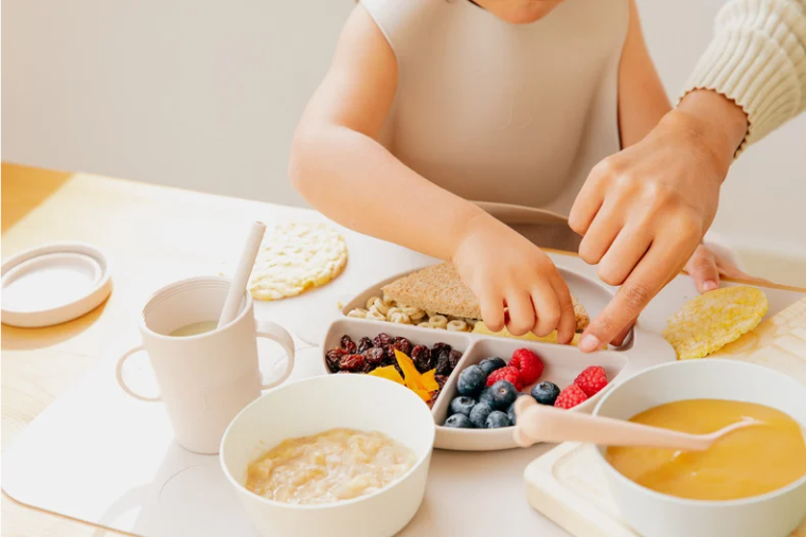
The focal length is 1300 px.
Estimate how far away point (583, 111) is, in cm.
101.6
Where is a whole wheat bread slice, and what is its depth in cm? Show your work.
Location: (449, 294)
Opposite edges: (386, 286), (589, 318)
Size in pixels = √((589 − 386)² + (318 − 286)²) = 206 px
Physical size ≈ 13.2 cm
Distance from the camera = focal length × physical size ÷ size in pixels = 1300 × 13.2 ÷ 206 = 83.3 cm
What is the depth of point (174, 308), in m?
0.730
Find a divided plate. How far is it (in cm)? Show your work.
Location: (505, 347)
Opposite edges: (321, 357), (674, 357)
Size in pixels = 674 − 321 = 353 px
Physical size ≈ 21.0 cm
Distance from the camera = focal length × physical size ÷ size in pixels = 1300 × 21.0 ÷ 353 = 77.3 cm
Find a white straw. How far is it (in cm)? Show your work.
Location: (242, 273)
Opposite edges: (219, 327), (261, 221)
Size in pixels = √((261 − 219)² + (327 − 221)²) = 114 px
Physical size ≈ 6.2 cm
Distance from the camera = focal length × physical size ÷ size in pixels = 1300 × 6.2 ÷ 114 = 70.7 cm
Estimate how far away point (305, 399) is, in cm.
69.8
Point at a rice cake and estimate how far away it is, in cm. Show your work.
Location: (297, 260)
Opposite edges: (249, 284), (343, 237)
Size in pixels = √((343 − 249)² + (284 − 237)²) = 105 px
Physical size ≈ 7.3 cm
Distance from the camera = focal length × physical size ÷ size in pixels = 1300 × 7.3 ÷ 105 = 90.4 cm
